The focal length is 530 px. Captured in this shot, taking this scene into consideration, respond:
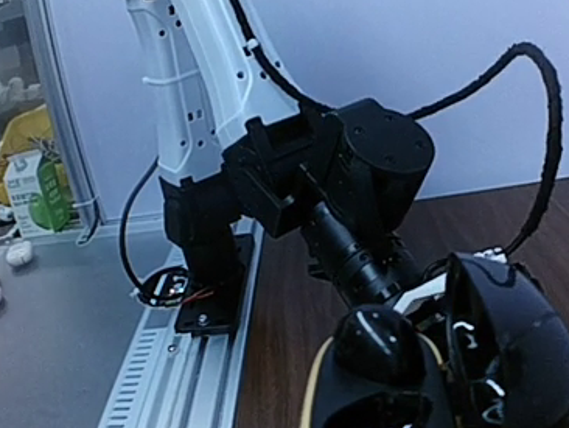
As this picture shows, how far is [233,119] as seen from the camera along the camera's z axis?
0.372m

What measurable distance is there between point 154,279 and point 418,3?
19.82 inches

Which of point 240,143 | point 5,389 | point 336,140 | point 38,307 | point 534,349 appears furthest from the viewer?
point 38,307

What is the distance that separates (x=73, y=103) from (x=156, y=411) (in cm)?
50.3

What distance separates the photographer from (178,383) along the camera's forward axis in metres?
0.478

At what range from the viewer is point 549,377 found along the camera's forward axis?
0.074 metres

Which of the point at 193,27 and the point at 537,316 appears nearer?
the point at 537,316

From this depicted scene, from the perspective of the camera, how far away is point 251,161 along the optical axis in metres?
0.372

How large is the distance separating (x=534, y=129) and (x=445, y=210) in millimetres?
198

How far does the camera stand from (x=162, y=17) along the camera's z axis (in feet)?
1.469

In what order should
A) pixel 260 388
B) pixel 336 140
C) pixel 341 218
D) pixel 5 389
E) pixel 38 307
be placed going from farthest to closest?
pixel 38 307 > pixel 5 389 > pixel 260 388 > pixel 341 218 > pixel 336 140

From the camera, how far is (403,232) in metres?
0.660

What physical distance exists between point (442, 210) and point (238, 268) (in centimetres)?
28.7

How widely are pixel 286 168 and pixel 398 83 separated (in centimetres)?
40.7

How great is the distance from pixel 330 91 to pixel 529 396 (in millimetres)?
681

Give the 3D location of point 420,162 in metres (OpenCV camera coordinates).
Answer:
(0.079, -0.030, 0.297)

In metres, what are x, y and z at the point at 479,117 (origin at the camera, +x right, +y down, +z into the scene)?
(0.281, -0.140, 0.719)

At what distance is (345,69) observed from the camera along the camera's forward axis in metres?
0.709

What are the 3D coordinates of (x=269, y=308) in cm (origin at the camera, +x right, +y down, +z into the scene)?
(-1.7, 10.2, 56.4)

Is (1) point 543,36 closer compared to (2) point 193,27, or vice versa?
(2) point 193,27

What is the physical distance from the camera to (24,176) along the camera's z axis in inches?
31.22

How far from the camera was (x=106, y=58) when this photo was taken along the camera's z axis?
72.2 cm

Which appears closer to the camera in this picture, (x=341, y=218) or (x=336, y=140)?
(x=336, y=140)
